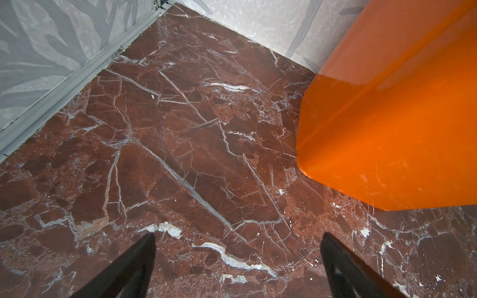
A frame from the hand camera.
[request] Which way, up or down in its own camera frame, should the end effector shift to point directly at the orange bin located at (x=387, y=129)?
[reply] Up.
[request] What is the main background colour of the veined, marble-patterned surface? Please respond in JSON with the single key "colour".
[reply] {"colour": "reddish-brown"}
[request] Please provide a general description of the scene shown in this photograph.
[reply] The photograph looks down on a marbled surface crossed by pale veins, with grey, patterned vertical panels along the top and left edges. A smooth, solid-coloured object with a rounded corner occupies the upper right. Two dark gripper fingers are partly visible at the bottom edge.
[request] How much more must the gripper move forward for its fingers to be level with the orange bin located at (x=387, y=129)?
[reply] 10.7 cm.
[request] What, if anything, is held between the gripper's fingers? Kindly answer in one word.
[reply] Nothing
